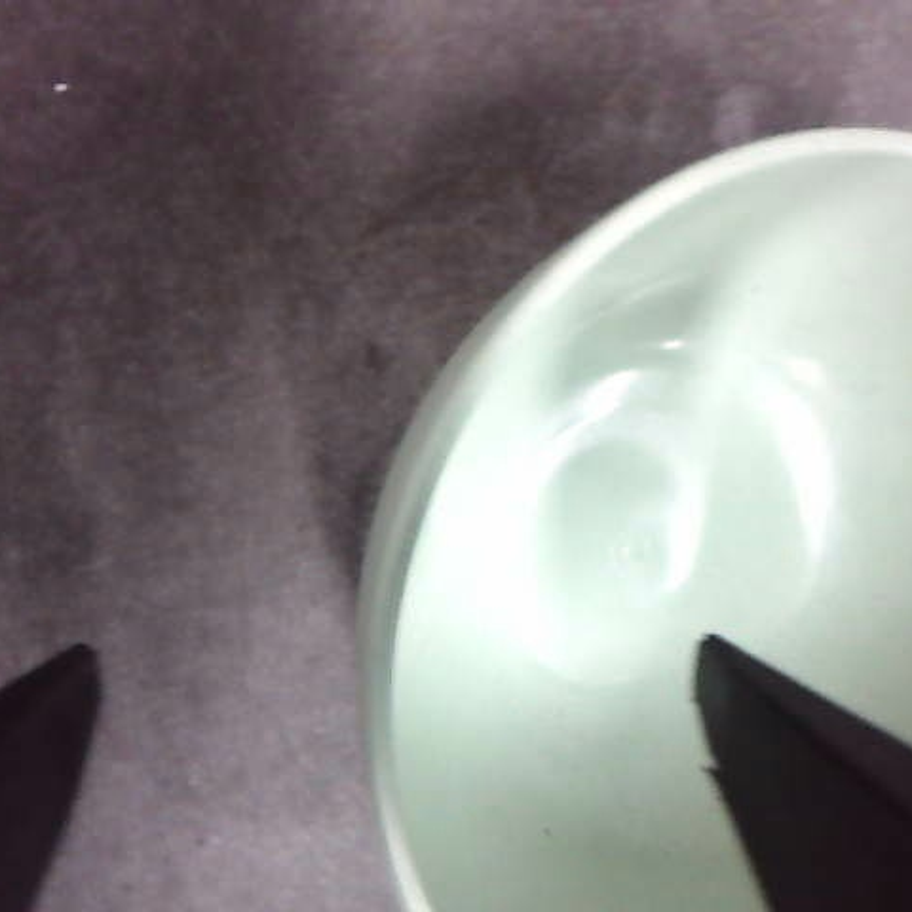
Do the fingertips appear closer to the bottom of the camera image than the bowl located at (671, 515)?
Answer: Yes.
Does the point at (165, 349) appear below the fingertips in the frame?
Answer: No.
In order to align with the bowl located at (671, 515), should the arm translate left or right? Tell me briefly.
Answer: Easy: right.
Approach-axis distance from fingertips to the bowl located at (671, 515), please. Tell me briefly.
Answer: 50 mm in the pointing direction.
